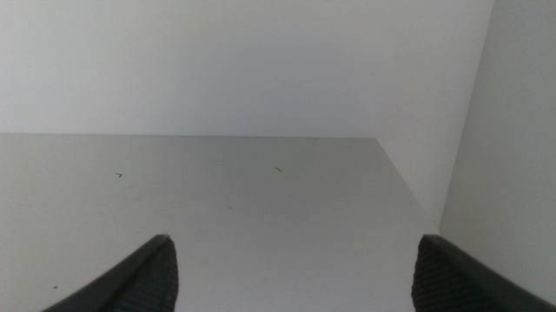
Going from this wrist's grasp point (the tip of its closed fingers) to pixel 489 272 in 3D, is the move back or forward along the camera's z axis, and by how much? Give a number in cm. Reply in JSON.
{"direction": "back", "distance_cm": 2.7}

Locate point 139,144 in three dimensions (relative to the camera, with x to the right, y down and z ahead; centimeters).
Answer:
(-21.3, -2.2, 63.2)

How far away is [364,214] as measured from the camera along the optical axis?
1.517 ft

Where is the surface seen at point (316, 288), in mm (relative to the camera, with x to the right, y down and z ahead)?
(40, 117, 352)

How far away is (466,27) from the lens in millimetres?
592

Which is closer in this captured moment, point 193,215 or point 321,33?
point 193,215

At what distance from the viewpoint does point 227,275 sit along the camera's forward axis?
364 mm

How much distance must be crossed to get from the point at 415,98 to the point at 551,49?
200 mm

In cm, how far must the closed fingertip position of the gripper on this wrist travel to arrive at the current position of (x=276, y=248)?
29.0

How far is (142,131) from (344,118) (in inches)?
13.21

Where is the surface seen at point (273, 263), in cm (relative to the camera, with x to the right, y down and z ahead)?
(0.1, 10.2, 38.1)

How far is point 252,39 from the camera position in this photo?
590mm

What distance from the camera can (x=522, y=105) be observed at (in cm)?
52.2

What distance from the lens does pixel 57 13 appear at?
1.854 ft

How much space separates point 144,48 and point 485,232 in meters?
0.587

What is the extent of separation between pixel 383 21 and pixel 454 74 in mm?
149

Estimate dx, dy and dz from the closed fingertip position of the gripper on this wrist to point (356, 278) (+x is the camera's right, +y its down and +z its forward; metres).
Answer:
(0.071, 0.080, 0.245)

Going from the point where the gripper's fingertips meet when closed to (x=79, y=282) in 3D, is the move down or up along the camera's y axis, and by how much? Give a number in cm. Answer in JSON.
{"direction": "down", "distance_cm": 7.9}

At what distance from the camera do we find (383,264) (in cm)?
38.2

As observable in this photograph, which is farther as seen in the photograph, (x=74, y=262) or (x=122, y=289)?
(x=74, y=262)

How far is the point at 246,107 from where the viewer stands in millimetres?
641

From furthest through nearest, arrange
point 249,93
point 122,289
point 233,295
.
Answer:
1. point 249,93
2. point 233,295
3. point 122,289

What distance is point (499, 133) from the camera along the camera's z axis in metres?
0.567

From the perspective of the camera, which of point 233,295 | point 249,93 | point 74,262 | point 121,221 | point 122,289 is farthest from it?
point 249,93

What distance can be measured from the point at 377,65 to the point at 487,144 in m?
0.204

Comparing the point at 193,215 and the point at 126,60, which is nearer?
the point at 193,215

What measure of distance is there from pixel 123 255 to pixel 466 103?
0.562m
